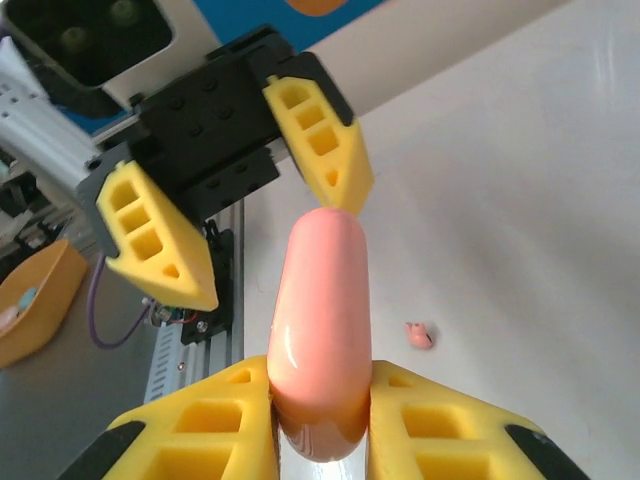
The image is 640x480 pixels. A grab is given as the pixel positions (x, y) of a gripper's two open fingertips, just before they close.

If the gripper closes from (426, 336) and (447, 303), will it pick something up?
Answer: No

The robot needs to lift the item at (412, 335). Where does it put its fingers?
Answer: [[407, 356], [427, 320]]

